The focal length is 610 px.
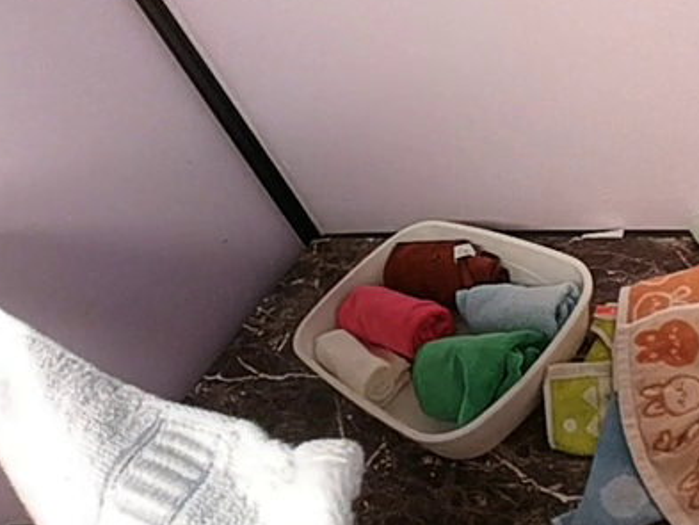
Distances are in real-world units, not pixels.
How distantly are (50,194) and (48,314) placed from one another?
0.609 feet

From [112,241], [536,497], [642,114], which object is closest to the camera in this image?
[536,497]

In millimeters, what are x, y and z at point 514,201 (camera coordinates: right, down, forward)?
(244, -89, 876)

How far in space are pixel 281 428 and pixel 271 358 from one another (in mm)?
159

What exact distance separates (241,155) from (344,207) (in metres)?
0.22

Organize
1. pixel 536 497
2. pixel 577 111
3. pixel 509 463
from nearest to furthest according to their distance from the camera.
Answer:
pixel 536 497 < pixel 509 463 < pixel 577 111

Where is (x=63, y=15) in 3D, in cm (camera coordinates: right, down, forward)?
(-46.2, -40.5, 86.2)

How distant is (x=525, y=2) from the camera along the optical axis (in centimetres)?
64.0

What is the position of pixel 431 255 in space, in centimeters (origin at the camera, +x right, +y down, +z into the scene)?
(10.8, -0.9, 80.3)

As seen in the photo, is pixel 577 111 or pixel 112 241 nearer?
pixel 577 111

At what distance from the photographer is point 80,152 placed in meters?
0.90

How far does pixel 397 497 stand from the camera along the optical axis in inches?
24.62

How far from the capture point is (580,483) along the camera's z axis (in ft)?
1.74

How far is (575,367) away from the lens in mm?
585

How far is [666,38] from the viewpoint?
0.57m

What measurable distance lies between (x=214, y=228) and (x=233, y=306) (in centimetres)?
15.0

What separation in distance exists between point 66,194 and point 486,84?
0.65m

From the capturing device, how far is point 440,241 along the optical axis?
823mm

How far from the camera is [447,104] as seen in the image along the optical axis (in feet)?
2.69

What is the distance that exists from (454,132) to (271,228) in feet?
1.53

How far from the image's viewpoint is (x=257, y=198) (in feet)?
3.78

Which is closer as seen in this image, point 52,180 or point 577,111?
point 577,111

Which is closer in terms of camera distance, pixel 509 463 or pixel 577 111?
pixel 509 463
